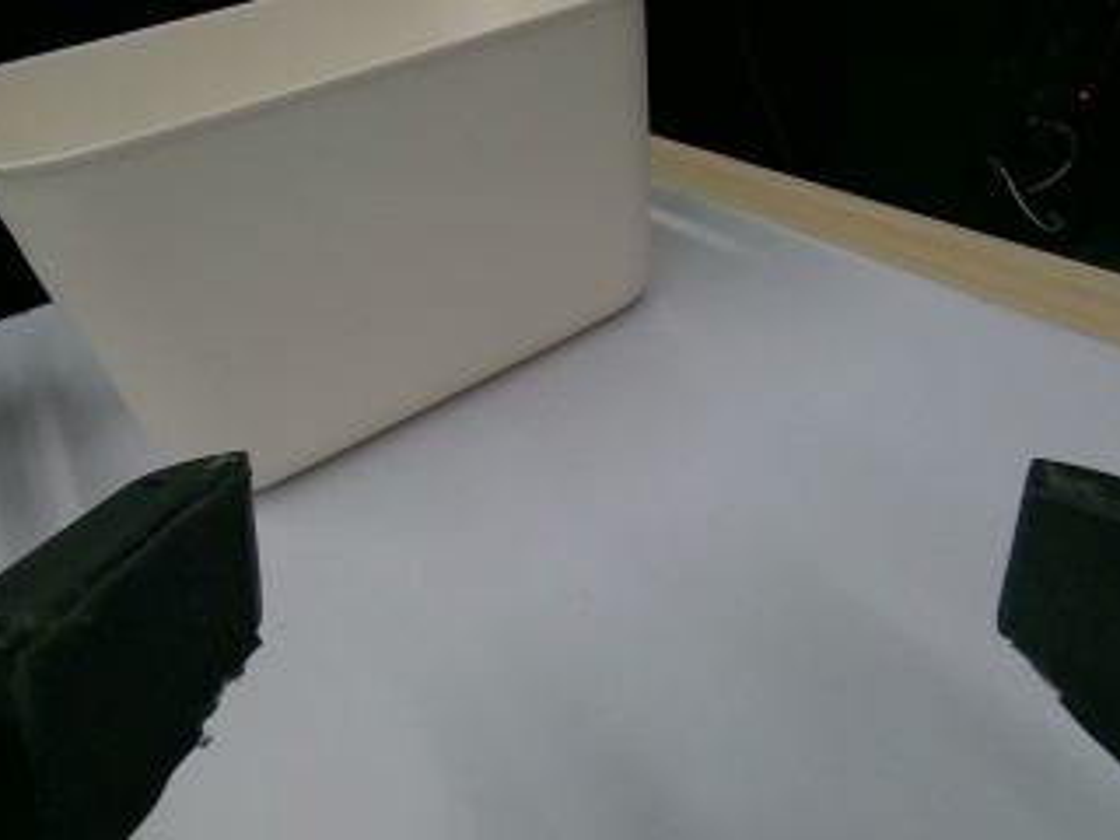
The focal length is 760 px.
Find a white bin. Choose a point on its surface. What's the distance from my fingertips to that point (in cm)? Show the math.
Where the fingertips would meet: at (611, 478), depth: about 11.2 cm
White bin: at (313, 187), depth: about 25.3 cm
Ahead = object depth - fingertip depth = 25.3 - 11.2 = 14.1 cm
Right of the fingertips: about -8.8 cm
Down from the fingertips: about -8.7 cm
Distance = sqrt(ahead^2 + right^2 + down^2) = sqrt(14.1^2 + (-8.8)^2 + (-8.7)^2) = 18.8 cm
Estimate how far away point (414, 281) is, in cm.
29.4
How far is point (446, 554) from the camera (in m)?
0.27
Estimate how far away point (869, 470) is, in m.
0.27
